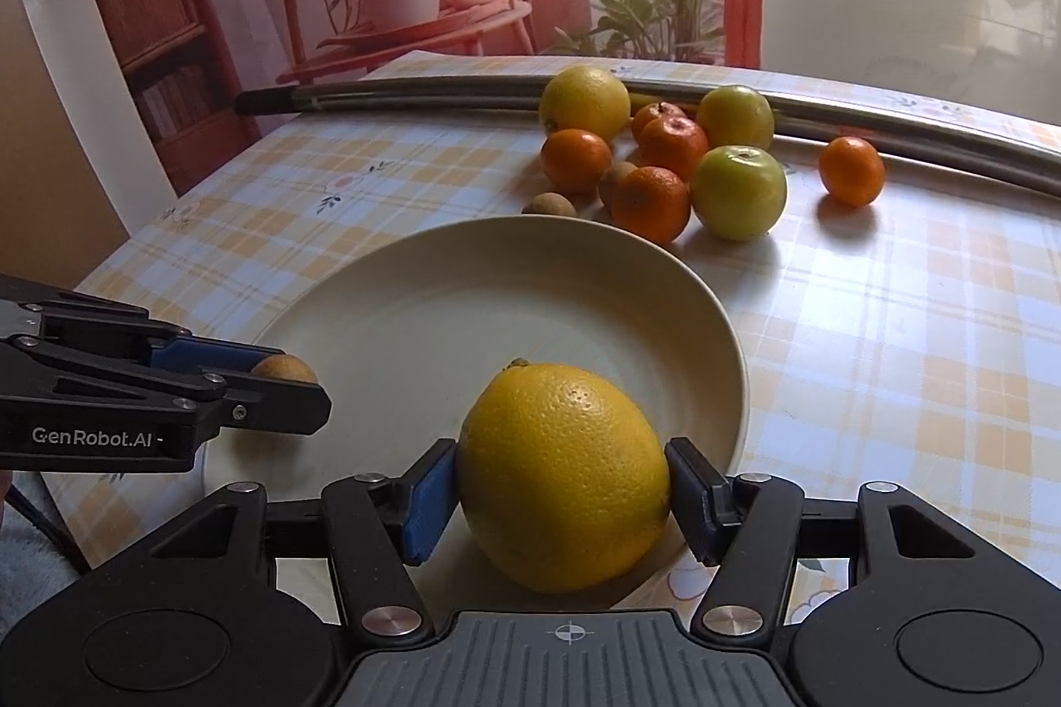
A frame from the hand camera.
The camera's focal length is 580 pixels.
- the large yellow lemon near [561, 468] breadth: 46mm.
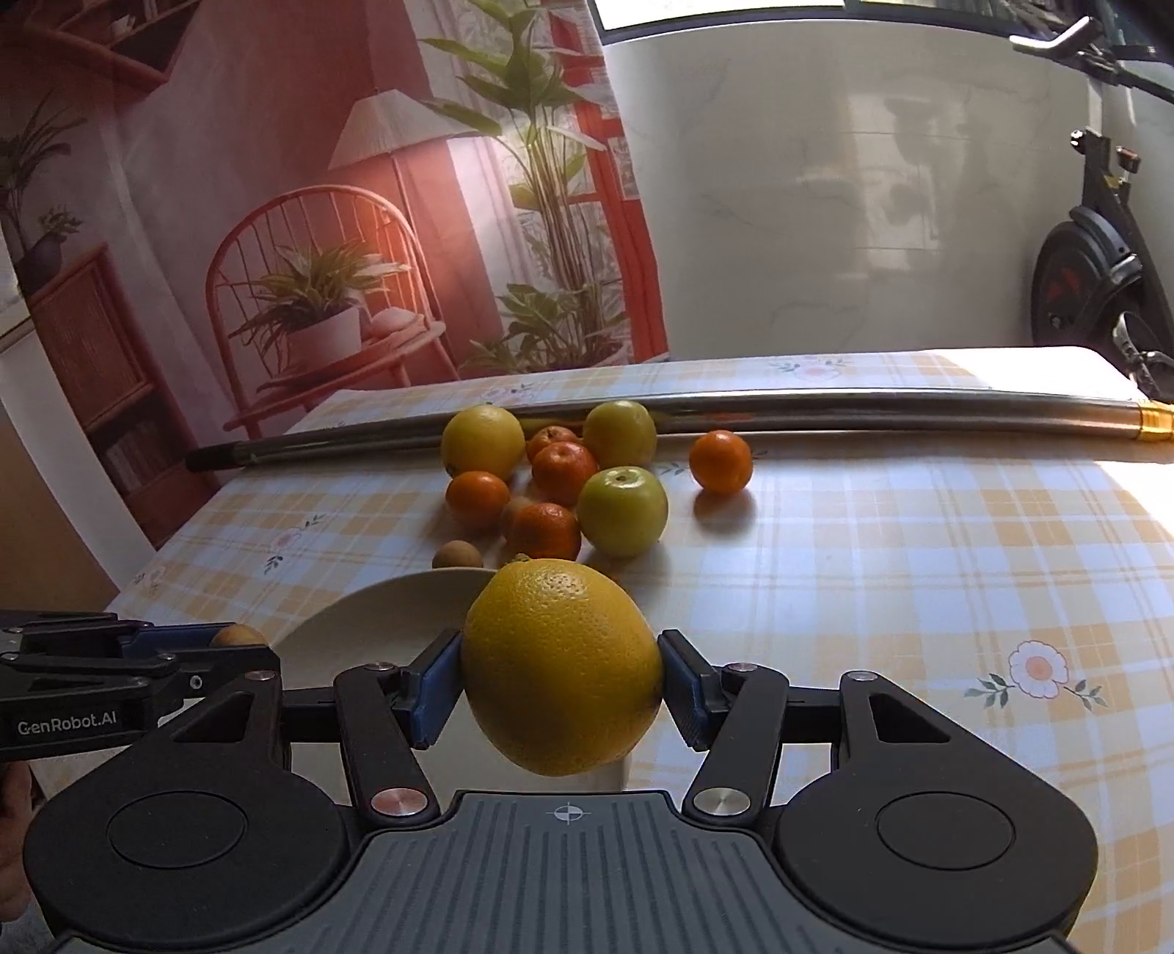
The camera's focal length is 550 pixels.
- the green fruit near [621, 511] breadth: 46mm.
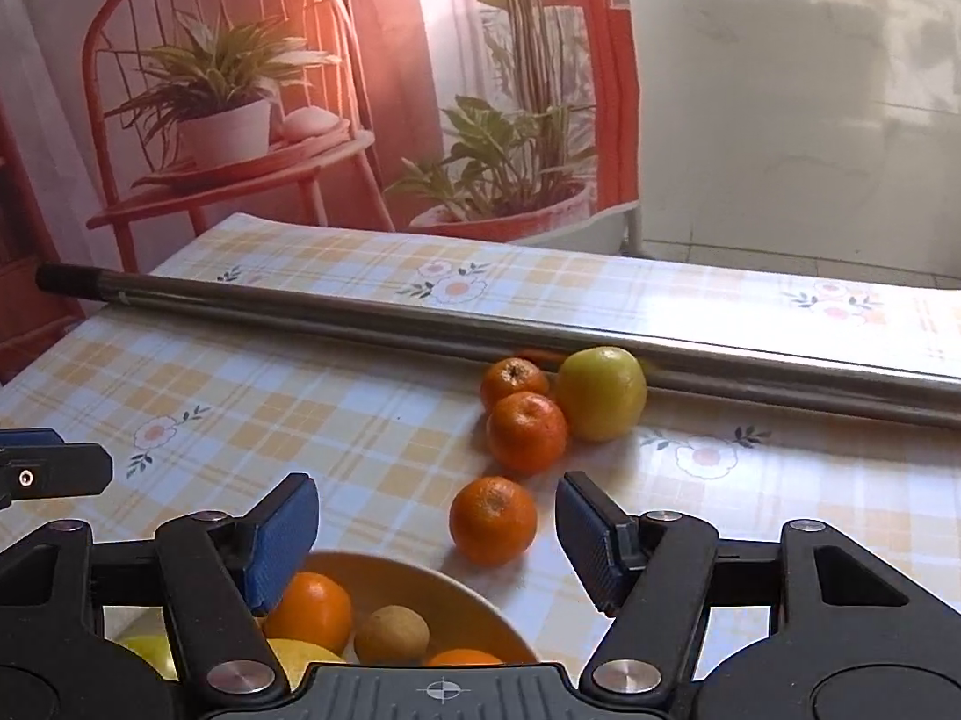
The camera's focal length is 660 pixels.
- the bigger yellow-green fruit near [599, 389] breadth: 43mm.
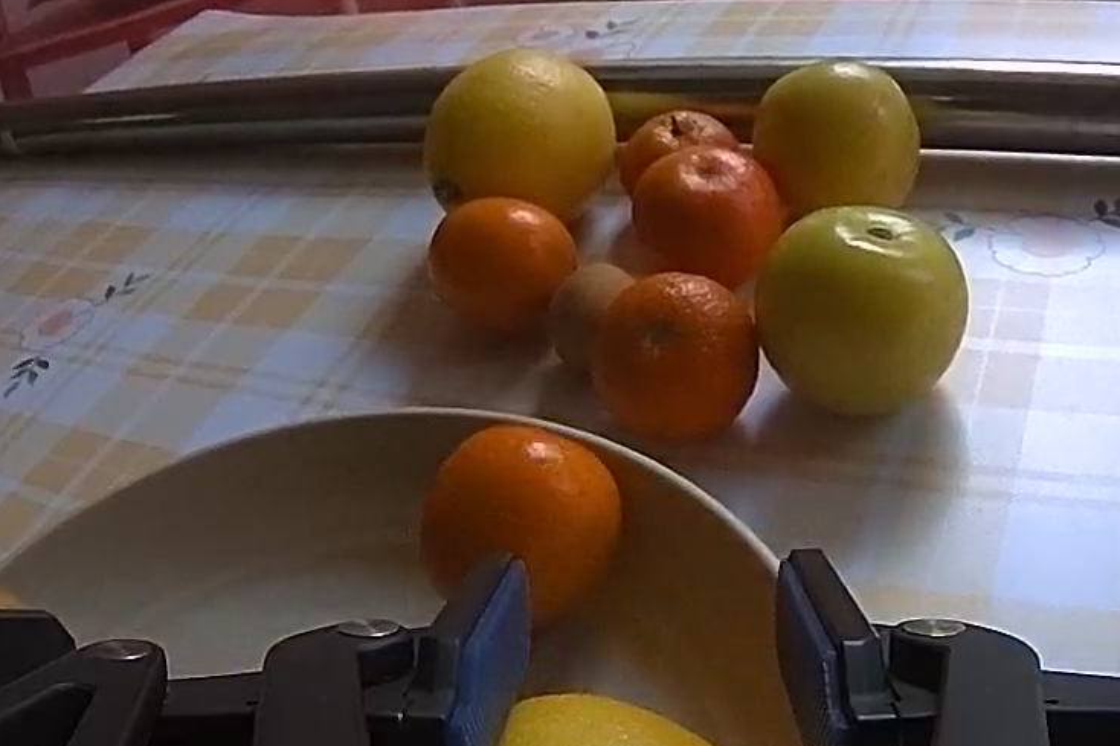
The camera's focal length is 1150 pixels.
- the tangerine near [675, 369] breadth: 36mm.
